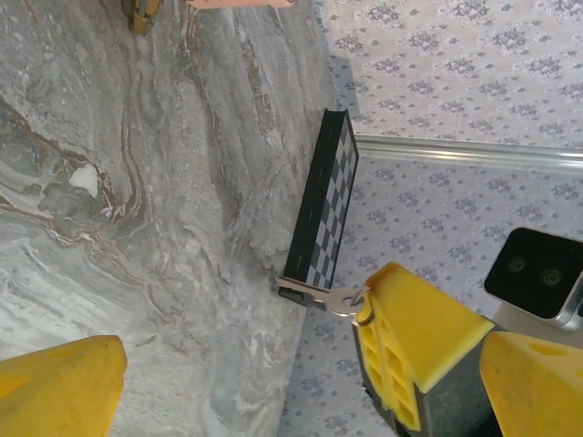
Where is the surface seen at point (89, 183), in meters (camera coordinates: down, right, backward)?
(-0.023, -0.133, -0.229)

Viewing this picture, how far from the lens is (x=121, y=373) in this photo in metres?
0.094

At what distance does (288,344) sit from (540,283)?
0.544m

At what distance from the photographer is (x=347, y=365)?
2.501 ft

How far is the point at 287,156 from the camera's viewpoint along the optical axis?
534 mm

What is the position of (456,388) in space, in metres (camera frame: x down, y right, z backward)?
(0.059, 0.056, -0.123)

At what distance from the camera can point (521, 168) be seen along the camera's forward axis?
811 millimetres

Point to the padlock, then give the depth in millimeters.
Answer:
[138, 14], 222 millimeters

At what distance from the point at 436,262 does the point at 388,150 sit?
302mm

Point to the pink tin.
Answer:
(240, 3)

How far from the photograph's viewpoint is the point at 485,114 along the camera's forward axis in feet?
2.398

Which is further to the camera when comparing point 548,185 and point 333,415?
point 548,185

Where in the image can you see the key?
(315, 293)

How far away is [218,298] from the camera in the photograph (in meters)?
0.402

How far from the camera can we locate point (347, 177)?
74.5 cm

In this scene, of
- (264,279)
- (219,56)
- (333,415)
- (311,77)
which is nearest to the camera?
(219,56)

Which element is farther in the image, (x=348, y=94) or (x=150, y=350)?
(x=348, y=94)

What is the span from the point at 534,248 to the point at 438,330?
97 mm

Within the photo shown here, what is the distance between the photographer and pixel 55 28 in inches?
7.67

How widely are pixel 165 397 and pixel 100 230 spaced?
0.609ft
